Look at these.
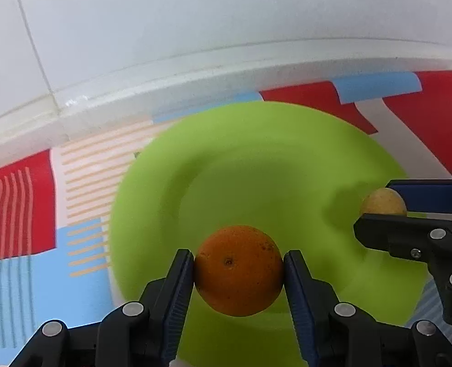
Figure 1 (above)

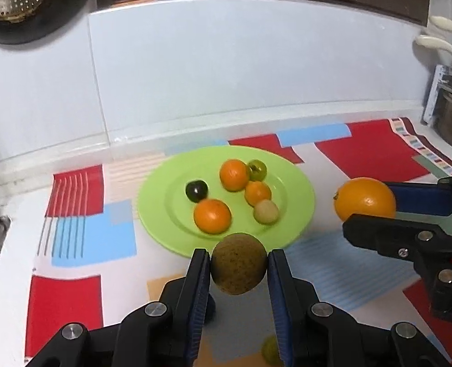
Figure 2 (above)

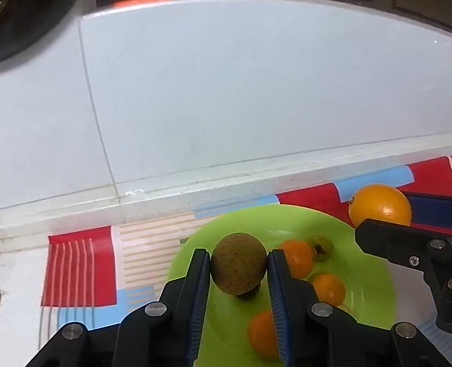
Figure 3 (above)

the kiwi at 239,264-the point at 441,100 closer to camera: The kiwi at 239,264.
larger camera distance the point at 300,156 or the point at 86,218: The point at 300,156.
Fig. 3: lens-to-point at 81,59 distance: 21.2 centimetres.
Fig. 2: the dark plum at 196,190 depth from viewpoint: 34.0 centimetres.
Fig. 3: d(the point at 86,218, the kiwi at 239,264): 25.2 centimetres.
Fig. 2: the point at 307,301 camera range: 8.4 centimetres.
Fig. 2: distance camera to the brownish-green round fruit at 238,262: 11.2 centimetres.
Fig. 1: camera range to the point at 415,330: 5.7 centimetres.
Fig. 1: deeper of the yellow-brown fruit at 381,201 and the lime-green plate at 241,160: The lime-green plate.
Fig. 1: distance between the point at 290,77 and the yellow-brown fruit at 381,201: 17.9 centimetres.
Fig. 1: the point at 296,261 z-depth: 10.1 centimetres.
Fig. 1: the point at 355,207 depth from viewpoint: 18.7 centimetres.
